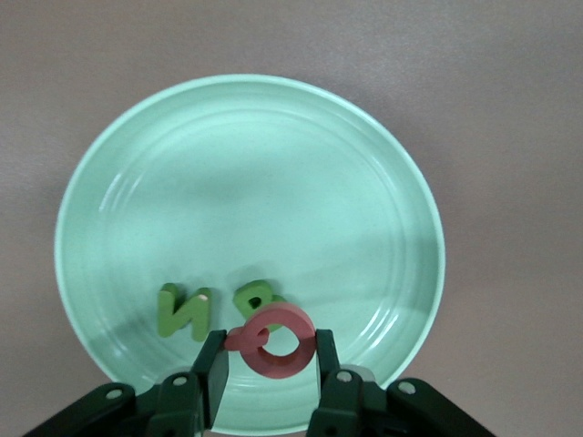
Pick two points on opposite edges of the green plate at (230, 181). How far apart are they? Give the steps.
True span ≈ 18.9 cm
Edge pixels: (56, 236), (441, 227)
Apparent span = √((441 − 56)² + (236 − 227)²) = 385 px
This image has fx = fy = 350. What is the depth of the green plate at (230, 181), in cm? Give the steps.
Depth = focal length × true span ÷ apparent span = 350 × 18.9 ÷ 385 = 17.2 cm
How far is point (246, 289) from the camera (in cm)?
19.9
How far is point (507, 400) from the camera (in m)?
0.231
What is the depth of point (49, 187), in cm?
19.1
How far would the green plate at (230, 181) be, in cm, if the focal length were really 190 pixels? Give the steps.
Depth = focal length × true span ÷ apparent span = 190 × 18.9 ÷ 385 = 9.3 cm
